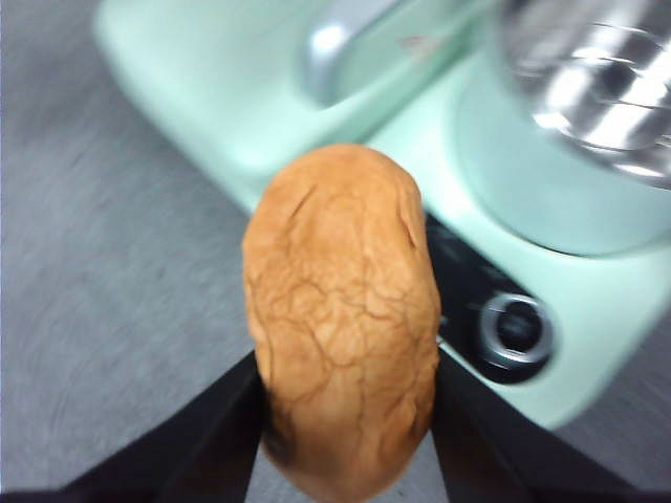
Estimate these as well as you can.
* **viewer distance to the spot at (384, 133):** 28.4 centimetres
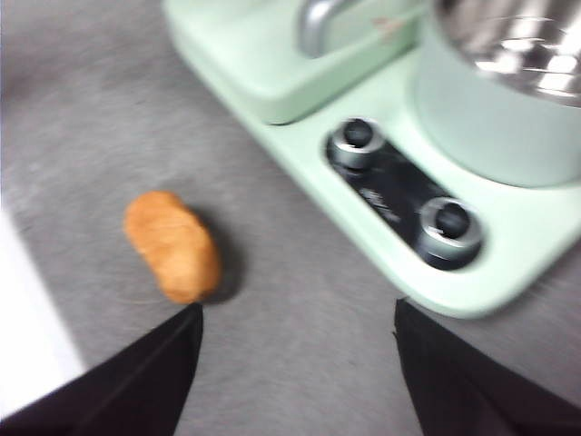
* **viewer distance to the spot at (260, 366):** 28.9 centimetres
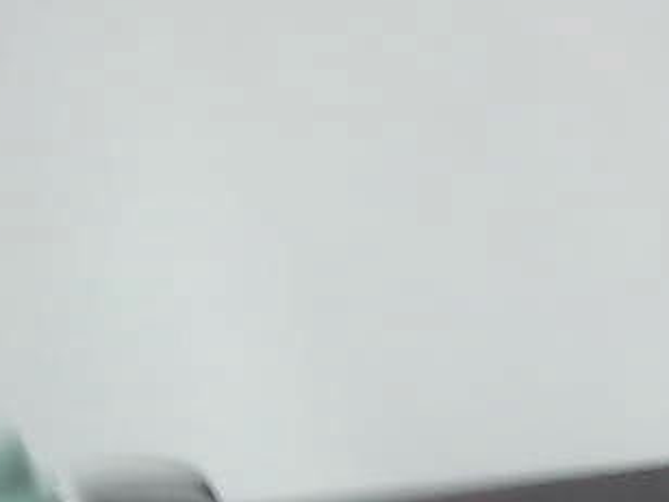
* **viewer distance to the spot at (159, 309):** 78.4 centimetres
